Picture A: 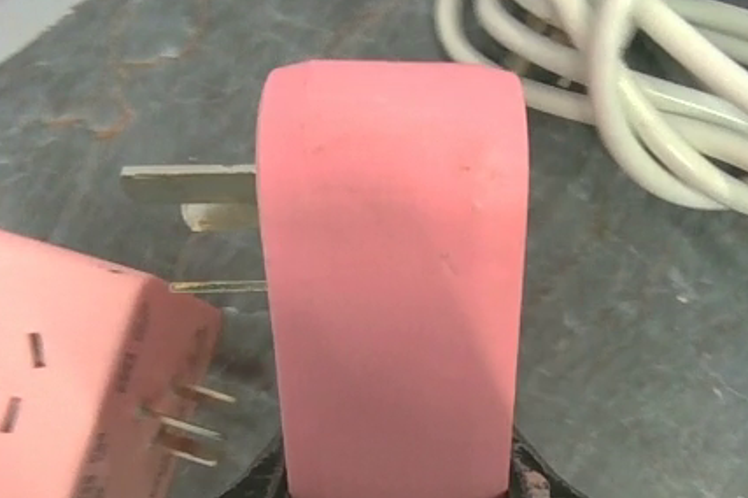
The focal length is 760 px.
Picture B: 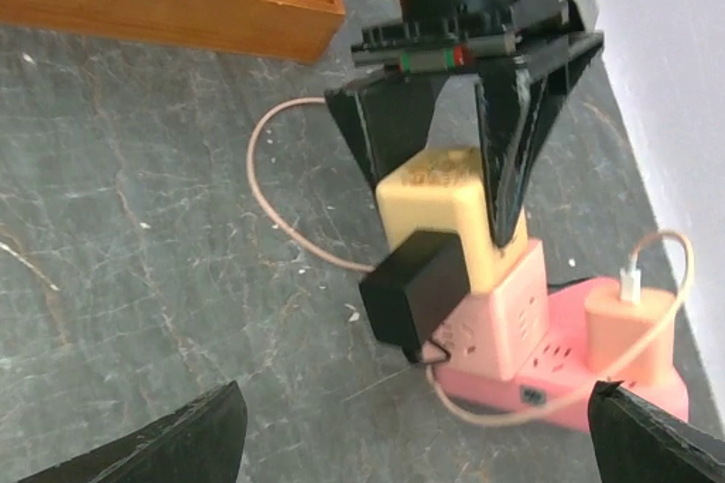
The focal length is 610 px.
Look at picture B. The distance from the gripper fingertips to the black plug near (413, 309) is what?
Approximately 0.109 metres
